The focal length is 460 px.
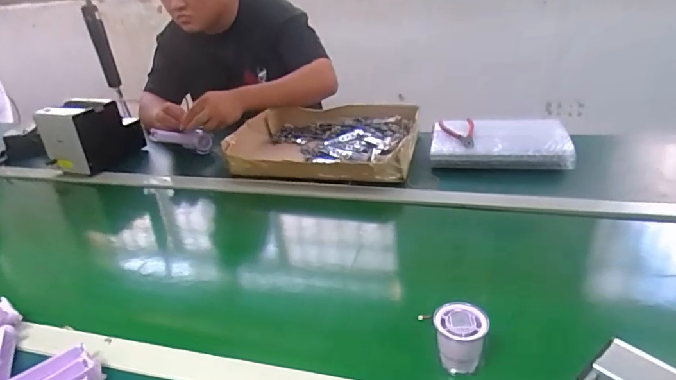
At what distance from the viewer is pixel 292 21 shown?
4.449 ft

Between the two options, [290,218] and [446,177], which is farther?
[290,218]

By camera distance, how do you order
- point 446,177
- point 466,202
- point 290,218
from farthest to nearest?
point 290,218
point 446,177
point 466,202

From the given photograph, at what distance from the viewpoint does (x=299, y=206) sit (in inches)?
36.98

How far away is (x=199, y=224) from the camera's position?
2634 millimetres

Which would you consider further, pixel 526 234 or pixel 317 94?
pixel 317 94

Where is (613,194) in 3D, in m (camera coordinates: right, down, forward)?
(0.491, 0.007, 0.825)

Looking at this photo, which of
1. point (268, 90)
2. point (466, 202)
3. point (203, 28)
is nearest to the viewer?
point (466, 202)

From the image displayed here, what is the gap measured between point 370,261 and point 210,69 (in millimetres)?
1434

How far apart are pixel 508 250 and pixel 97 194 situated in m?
0.941

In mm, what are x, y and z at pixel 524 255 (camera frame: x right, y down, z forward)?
(354, 125, 881)

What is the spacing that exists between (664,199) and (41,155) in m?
1.412

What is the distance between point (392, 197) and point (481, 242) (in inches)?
7.54

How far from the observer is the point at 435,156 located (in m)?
0.939

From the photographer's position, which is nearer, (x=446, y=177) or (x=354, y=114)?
(x=446, y=177)

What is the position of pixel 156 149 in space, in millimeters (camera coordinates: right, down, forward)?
(-481, -108, 1224)

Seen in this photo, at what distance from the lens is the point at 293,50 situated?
1432 millimetres

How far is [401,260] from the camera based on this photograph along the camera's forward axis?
3.128 ft

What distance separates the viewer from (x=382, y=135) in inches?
40.64

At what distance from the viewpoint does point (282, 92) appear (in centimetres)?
120.4

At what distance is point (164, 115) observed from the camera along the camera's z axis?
3.525ft

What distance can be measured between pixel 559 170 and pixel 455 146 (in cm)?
20.1

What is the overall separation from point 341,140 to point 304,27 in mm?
466
